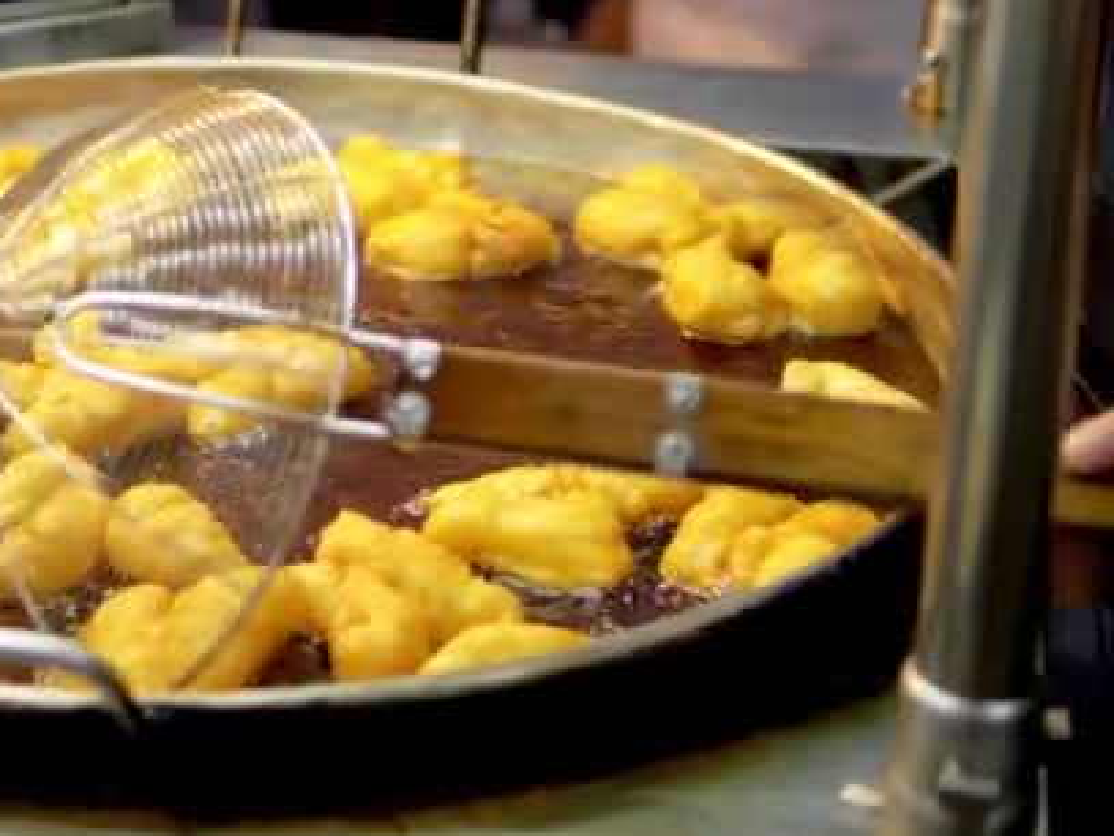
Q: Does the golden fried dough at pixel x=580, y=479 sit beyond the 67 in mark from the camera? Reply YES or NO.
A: NO.
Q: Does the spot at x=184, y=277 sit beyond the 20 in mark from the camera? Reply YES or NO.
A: YES.
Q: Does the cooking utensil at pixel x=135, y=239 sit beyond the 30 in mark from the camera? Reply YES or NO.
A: YES.
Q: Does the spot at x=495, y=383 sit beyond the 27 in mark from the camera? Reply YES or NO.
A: YES.
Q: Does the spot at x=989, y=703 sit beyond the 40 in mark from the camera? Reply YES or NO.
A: NO.
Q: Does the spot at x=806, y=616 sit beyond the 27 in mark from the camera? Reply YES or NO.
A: YES.
